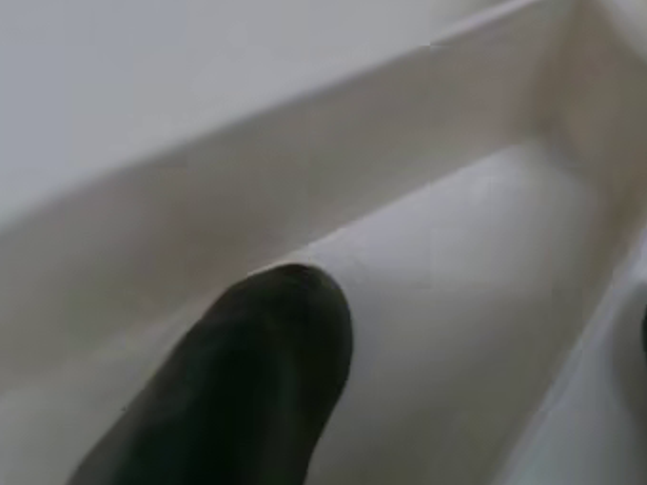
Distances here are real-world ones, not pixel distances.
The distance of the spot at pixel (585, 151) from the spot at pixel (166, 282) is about 0.06 metres.
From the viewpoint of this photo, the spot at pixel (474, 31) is 0.09 metres away.
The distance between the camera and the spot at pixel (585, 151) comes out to 0.11 metres.
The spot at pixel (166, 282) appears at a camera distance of 0.11 metres.
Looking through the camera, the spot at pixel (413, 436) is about 0.10 metres away.
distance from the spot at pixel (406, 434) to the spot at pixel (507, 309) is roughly 0.02 metres
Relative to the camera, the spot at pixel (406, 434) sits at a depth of 0.10 metres.
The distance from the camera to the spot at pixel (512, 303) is 0.11 metres.
